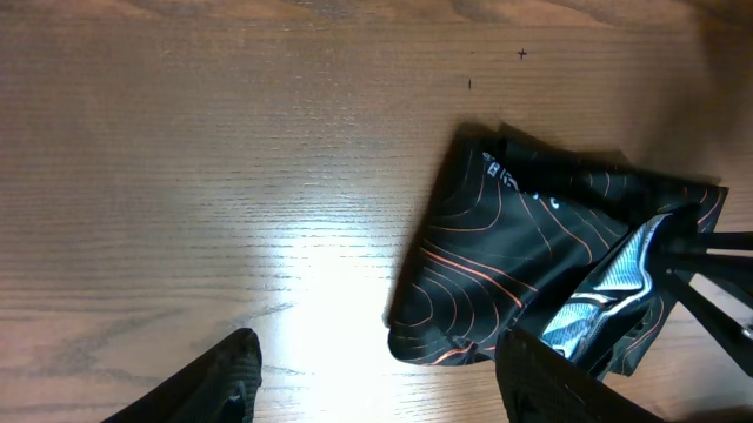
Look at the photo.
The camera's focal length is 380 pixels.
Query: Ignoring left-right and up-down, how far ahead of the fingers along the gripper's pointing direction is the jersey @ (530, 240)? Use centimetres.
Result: The jersey @ (530, 240): 15.4 centimetres.
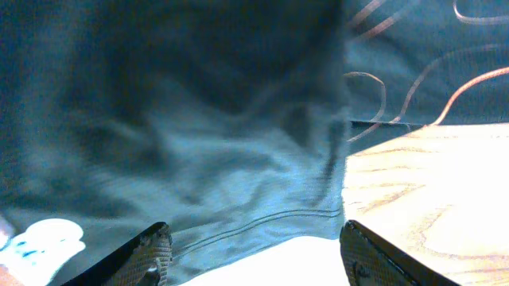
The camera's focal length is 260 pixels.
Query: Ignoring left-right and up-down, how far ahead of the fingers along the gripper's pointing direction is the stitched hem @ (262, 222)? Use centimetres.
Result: The stitched hem @ (262, 222): 4.0 centimetres.
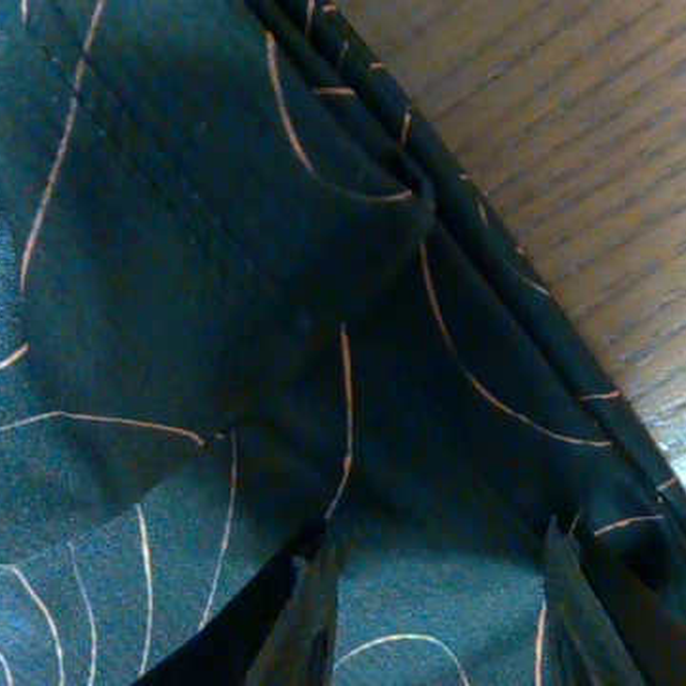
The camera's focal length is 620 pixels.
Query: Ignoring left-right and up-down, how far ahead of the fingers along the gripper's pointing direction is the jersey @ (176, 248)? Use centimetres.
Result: The jersey @ (176, 248): 1.3 centimetres.
